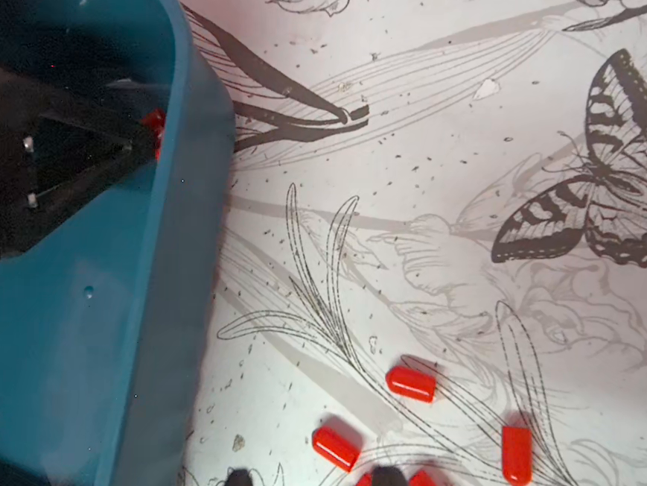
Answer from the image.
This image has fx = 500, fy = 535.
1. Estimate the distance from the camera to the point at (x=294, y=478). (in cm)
20.5 cm.
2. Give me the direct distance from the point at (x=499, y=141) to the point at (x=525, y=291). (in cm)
5.7 cm.
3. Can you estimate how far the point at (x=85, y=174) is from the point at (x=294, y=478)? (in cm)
14.3 cm.
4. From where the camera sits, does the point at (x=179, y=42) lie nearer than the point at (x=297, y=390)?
Yes.
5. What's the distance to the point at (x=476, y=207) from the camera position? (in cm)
20.3 cm.
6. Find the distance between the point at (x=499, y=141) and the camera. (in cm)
20.5 cm.
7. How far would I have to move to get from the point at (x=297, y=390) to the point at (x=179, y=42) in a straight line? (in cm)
13.4 cm.
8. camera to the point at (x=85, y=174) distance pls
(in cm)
20.5 cm.
